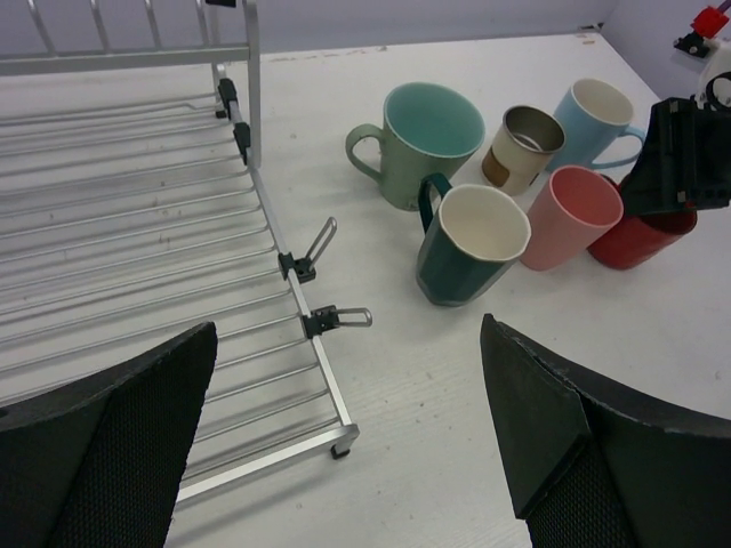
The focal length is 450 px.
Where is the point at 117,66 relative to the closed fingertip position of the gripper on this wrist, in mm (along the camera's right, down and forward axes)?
(-151, -156, 127)

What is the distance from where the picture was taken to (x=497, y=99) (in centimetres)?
65.4

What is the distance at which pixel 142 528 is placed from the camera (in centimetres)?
10.9

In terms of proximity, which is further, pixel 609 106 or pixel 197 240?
pixel 609 106

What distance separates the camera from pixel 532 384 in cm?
9.8

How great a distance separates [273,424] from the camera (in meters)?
0.376

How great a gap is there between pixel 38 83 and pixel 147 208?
8.86 inches

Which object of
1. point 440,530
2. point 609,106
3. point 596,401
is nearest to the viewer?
point 596,401

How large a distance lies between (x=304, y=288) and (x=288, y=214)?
0.303 feet

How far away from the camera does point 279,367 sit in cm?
40.1

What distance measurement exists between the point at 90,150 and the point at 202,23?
289 mm

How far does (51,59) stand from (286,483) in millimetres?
331

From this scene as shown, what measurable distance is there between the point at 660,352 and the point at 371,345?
32.3 centimetres

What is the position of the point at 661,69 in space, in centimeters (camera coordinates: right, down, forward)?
(51.2, -36.9, 77.9)

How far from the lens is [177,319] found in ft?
1.326

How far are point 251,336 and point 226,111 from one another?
22.4 centimetres

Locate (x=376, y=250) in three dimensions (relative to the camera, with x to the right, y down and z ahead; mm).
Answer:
(4, -29, 482)

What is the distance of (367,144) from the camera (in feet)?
1.830

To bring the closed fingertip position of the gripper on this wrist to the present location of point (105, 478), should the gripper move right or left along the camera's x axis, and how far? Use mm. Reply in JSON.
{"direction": "left", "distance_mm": 51}

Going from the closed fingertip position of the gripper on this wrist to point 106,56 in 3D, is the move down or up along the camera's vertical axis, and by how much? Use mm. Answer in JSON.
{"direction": "up", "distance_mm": 158}

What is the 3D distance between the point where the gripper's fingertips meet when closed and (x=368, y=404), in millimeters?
266

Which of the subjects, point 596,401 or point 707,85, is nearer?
point 596,401

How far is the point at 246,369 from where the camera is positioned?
0.394m

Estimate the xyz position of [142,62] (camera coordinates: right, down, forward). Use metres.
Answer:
(-0.146, -0.136, 0.278)

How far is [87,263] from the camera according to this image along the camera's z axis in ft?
1.363

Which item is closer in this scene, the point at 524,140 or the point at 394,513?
the point at 394,513

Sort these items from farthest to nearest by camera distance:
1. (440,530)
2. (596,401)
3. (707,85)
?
(707,85) → (440,530) → (596,401)
